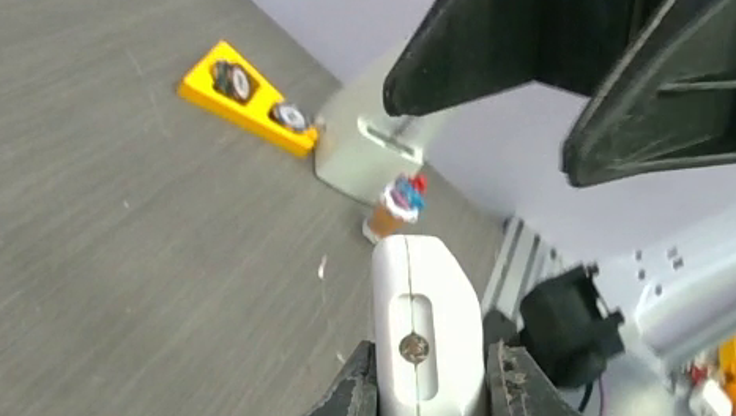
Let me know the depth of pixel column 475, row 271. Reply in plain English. Its depth is about 29.5 inches.
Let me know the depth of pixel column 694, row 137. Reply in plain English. Maybe 7.9 inches.
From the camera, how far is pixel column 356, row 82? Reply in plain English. That's 27.4 inches.
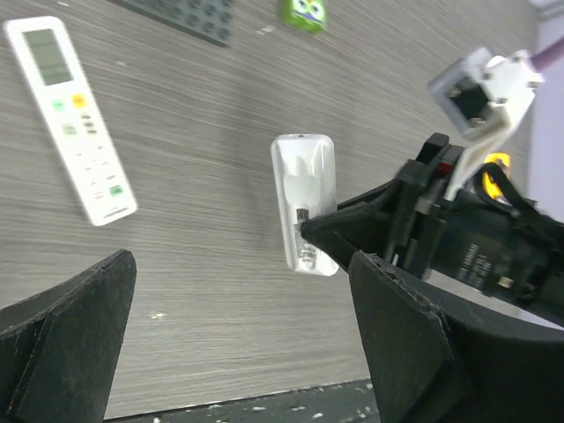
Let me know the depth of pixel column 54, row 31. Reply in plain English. Its depth is about 10.0 inches.
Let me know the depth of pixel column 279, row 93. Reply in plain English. Maybe 15.9 inches.
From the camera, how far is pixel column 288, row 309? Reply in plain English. That's 16.2 inches.
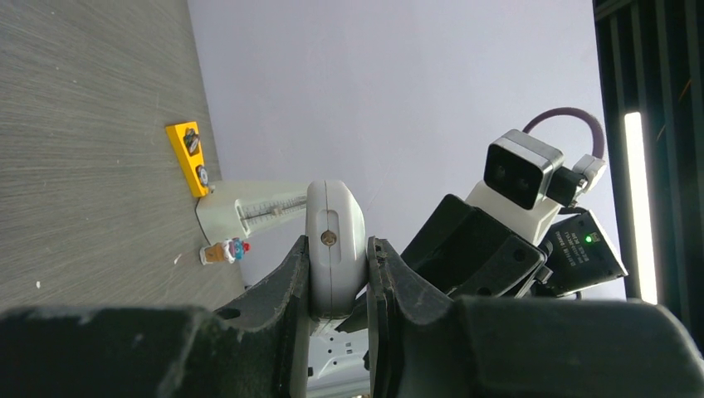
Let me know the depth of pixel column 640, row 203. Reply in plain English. Its depth is about 87.5 inches.
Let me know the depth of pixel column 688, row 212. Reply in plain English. Maybe 81.5 inches.
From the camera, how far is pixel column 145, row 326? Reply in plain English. That's 1.3 inches.
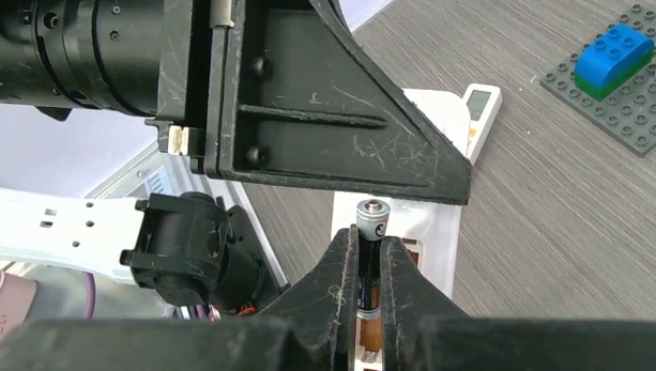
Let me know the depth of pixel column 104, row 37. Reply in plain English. Its depth is about 6.8 inches.
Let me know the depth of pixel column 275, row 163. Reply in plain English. Maybe 6.5 inches.
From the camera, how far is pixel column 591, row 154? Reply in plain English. That's 15.7 inches.
